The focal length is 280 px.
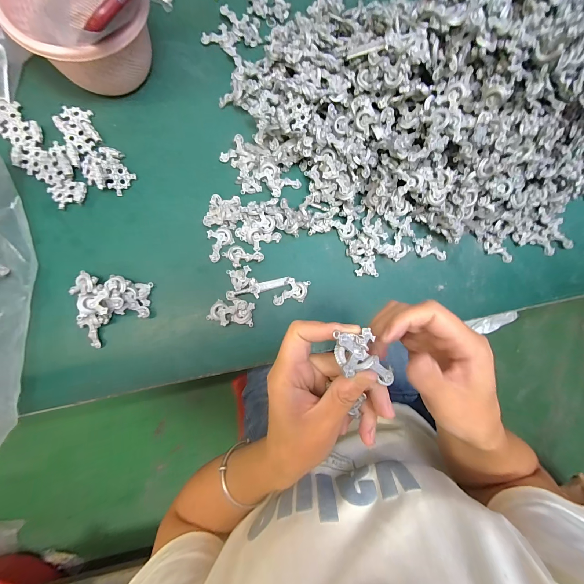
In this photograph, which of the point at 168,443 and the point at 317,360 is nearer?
the point at 317,360

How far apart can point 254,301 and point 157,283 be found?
12.4 centimetres

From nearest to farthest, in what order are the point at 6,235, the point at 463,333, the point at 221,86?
1. the point at 463,333
2. the point at 6,235
3. the point at 221,86

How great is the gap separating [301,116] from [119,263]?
28.7cm

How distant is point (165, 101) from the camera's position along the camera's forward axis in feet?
1.217

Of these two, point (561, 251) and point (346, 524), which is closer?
point (346, 524)

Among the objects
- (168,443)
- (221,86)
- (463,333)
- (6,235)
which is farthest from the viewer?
(168,443)

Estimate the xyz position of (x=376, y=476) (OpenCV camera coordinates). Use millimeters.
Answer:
(76, 166, 248)

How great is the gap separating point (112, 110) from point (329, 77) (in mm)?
283

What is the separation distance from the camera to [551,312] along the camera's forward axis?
1.193m

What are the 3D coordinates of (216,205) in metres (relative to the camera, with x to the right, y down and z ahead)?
(-0.097, -0.112, 0.355)

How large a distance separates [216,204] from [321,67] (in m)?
0.205

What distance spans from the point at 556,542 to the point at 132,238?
49.0 centimetres

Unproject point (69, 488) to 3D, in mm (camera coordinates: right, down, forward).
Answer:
(-800, 706, 993)

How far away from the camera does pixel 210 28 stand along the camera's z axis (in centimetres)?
39.0

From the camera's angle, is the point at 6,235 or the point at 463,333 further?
the point at 6,235

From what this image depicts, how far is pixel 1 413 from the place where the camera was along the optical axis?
0.948 ft

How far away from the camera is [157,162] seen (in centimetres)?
36.2

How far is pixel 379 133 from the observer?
0.341 metres

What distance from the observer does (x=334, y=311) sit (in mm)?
358

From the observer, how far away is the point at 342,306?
14.15 inches

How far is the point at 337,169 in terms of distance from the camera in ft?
1.140

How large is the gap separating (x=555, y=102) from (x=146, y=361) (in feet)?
1.849
